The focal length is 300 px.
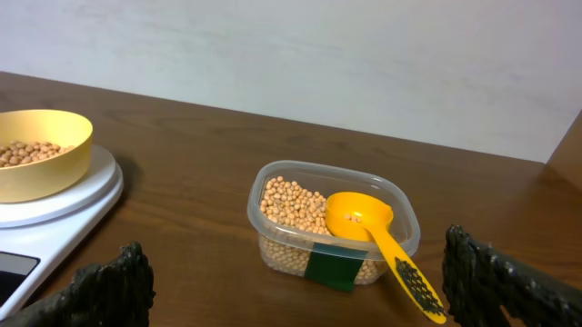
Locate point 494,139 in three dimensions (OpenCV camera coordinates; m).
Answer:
(0.430, -0.047, 0.610)

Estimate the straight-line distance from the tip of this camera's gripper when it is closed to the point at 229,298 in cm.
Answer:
19.4

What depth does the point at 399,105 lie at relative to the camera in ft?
1.929

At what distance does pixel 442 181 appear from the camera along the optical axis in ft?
1.633

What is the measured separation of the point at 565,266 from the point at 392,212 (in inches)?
10.50

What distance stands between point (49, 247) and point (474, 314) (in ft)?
1.015

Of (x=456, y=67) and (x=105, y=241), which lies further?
(x=456, y=67)

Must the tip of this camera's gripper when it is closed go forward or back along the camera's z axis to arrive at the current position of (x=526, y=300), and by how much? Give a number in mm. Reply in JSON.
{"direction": "back", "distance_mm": 32}

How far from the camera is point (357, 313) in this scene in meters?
0.267

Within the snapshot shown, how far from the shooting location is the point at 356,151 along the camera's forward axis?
21.47 inches

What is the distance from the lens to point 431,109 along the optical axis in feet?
1.926

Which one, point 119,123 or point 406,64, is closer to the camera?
point 119,123

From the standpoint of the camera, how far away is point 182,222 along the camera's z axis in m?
0.328

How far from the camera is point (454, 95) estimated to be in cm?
57.1

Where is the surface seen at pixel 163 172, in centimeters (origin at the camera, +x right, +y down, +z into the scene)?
(-17.0, 1.4, 40.1)

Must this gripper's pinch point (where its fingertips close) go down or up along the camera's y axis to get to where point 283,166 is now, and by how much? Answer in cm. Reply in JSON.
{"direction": "up", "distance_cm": 3.0}

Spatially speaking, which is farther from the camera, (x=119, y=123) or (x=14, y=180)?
(x=119, y=123)

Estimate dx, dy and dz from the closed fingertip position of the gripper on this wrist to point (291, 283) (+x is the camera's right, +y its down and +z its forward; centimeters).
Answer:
(0.3, 8.3, 18.9)

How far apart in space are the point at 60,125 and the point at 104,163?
61mm

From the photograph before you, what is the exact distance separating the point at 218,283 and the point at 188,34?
45.9 centimetres

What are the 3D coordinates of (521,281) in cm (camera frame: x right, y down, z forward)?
(5.2, 2.7, 6.5)

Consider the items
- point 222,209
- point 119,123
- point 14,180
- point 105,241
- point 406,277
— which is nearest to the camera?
point 406,277

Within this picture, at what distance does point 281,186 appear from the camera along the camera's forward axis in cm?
31.7

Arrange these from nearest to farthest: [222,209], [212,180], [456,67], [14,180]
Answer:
[14,180], [222,209], [212,180], [456,67]

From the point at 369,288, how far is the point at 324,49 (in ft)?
1.375

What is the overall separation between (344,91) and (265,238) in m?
0.401

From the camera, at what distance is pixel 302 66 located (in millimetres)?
562
